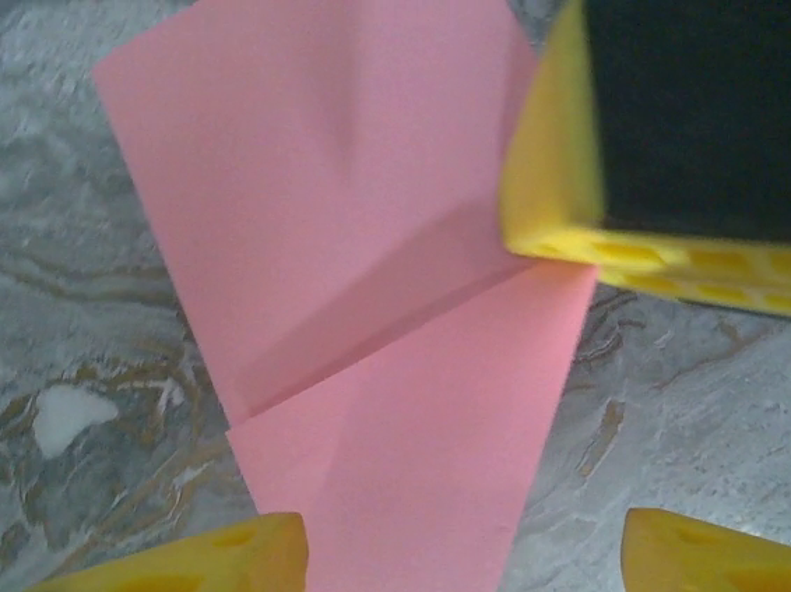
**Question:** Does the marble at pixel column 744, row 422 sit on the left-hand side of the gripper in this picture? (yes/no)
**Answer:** No

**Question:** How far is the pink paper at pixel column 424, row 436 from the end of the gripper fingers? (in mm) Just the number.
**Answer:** 22

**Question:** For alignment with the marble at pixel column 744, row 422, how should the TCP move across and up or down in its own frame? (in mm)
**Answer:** right 84, down 22

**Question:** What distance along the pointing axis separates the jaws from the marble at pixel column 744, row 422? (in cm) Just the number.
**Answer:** 6.7

